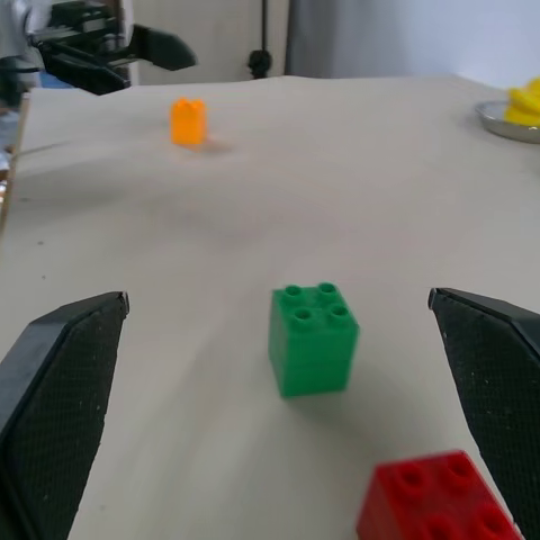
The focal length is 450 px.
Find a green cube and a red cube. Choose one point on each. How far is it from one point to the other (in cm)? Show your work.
Green cube: at (314, 326), depth ≈ 18.8 cm
Red cube: at (437, 497), depth ≈ 12.7 cm
Offset across the image ≈ 5.0 cm
Depth offset = 18.8 - 12.7 = 6.1 cm
Total distance = √(offset across the image² + depth offset²) = √(5.0² + 6.1²) = 7.9 cm
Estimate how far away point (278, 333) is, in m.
0.200
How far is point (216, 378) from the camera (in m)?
0.218
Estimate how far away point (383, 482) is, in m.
0.132
